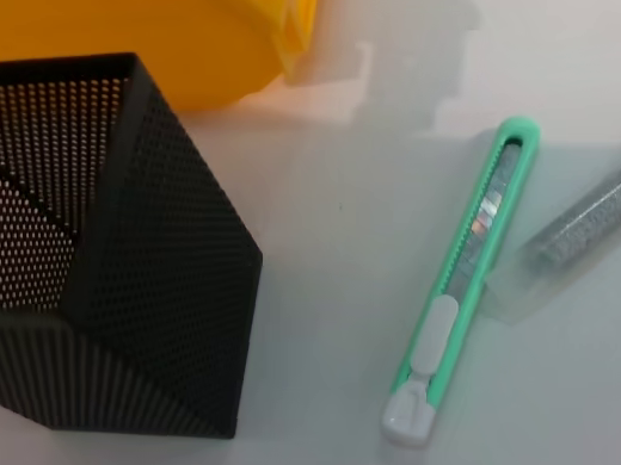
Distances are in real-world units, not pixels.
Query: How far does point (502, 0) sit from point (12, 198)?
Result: about 21.1 centimeters
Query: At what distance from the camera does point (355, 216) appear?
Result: about 27.6 centimeters
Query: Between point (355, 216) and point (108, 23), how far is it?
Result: about 11.4 centimeters
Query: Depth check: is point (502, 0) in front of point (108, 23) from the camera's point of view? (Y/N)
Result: N
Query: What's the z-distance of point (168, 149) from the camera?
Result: about 19.7 centimeters
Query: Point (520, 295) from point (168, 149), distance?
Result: about 12.6 centimeters
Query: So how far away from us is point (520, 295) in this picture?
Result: about 24.5 centimeters
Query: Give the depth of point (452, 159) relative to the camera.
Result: about 27.8 centimeters
